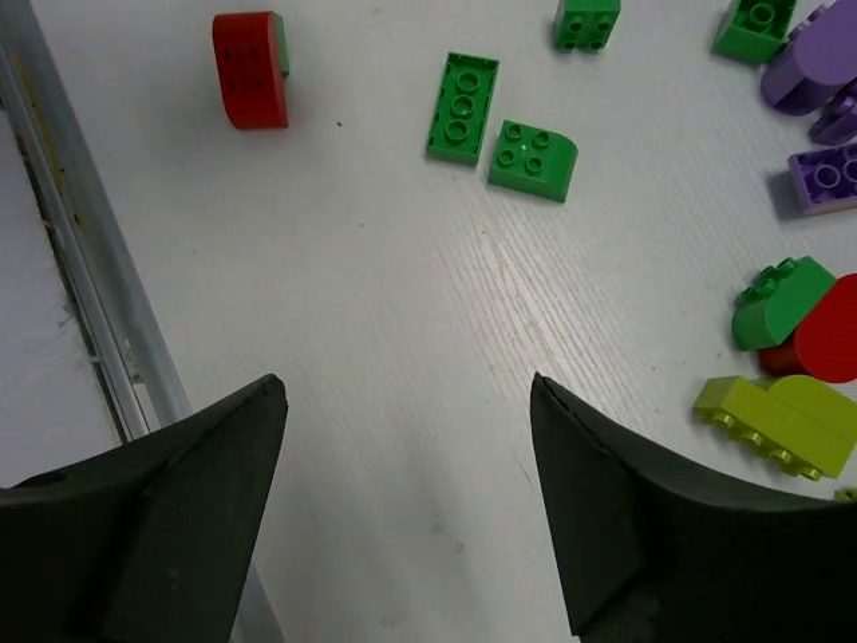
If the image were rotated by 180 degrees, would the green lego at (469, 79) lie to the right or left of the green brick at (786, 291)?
right
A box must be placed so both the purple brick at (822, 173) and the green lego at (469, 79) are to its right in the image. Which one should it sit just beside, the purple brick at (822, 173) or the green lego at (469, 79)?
the green lego
